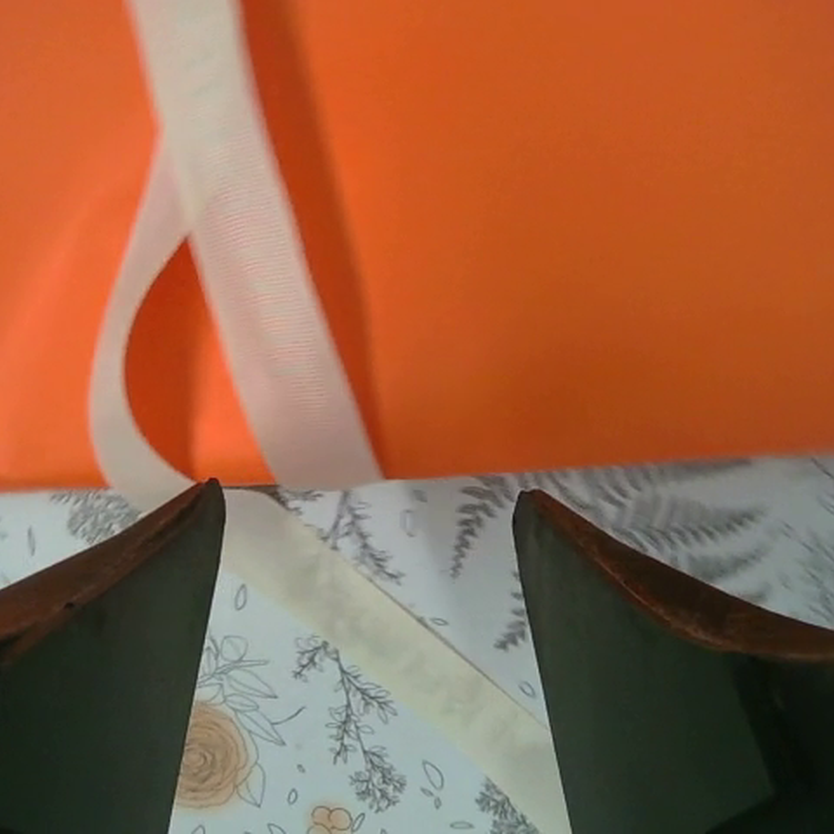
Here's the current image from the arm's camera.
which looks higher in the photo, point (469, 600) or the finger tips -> the finger tips
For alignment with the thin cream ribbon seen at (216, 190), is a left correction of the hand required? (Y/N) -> Y
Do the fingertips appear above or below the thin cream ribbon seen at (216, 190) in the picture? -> below
